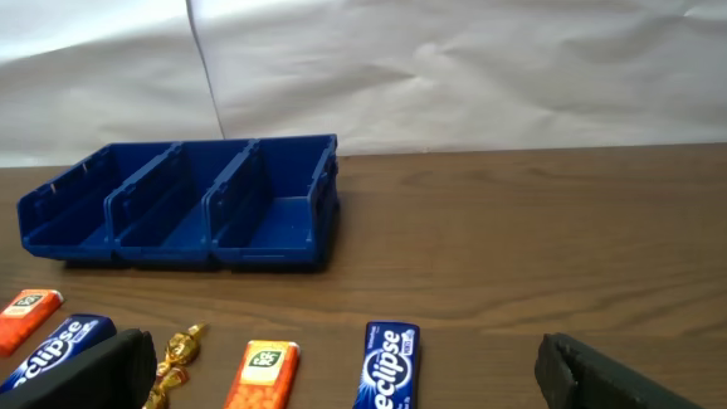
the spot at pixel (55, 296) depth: 0.367m
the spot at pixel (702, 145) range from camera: 0.571m
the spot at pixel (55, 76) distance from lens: 0.602m
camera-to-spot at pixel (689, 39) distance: 0.512m
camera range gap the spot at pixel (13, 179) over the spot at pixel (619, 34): 0.130m
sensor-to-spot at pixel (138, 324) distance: 0.346m
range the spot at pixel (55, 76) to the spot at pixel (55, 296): 0.406m
